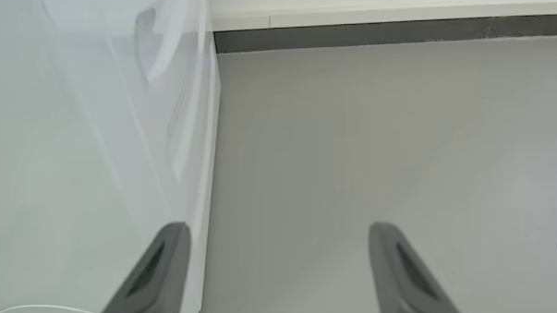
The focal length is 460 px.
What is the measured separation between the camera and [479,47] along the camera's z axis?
33.53 inches

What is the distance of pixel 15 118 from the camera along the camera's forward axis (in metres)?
0.224

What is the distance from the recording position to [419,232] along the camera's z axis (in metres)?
0.567

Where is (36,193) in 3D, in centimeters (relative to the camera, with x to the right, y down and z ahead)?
(-14.3, 2.2, 26.4)

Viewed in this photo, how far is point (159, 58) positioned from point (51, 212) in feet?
0.498

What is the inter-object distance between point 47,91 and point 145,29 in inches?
5.28

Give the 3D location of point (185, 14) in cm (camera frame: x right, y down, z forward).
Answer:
(-10.2, -15.4, 51.2)

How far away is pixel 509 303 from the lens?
19.34 inches

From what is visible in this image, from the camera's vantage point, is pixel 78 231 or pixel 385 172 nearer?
pixel 78 231

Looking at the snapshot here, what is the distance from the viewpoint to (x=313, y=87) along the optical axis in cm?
79.8

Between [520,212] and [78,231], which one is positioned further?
[520,212]

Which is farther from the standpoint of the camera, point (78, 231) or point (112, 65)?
point (78, 231)

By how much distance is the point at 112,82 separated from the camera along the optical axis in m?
0.252

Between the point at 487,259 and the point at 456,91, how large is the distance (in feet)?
1.072

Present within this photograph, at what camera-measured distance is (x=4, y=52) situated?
0.199 metres

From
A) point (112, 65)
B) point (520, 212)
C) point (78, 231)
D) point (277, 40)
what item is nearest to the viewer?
point (112, 65)

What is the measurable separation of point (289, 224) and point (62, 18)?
42.9cm

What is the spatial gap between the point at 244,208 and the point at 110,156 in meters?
0.375

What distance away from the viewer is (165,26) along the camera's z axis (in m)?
0.406

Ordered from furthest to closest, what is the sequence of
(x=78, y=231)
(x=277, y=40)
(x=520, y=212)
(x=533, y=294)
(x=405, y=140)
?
(x=277, y=40), (x=405, y=140), (x=520, y=212), (x=533, y=294), (x=78, y=231)

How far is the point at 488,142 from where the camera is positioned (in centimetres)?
67.7

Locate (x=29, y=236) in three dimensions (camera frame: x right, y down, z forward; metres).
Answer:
(-0.165, 0.053, 0.292)

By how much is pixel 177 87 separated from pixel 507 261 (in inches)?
16.73
